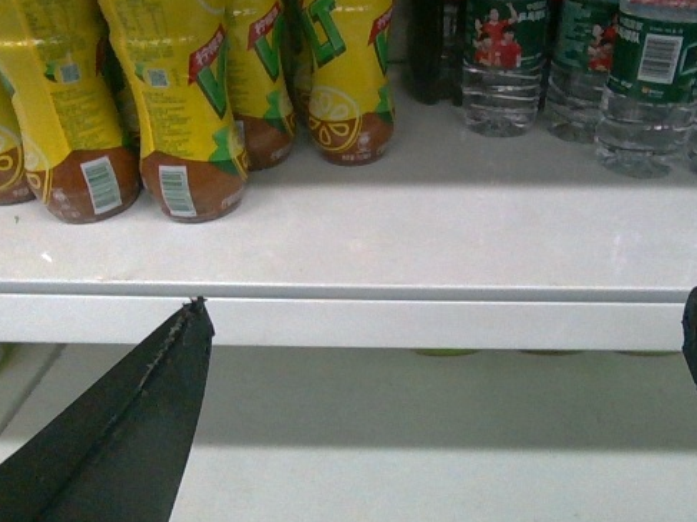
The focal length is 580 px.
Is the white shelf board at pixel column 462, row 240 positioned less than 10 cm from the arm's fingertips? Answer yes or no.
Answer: no
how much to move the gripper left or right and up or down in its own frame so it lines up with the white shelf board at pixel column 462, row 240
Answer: 3.8 cm to the right and 13.7 cm down
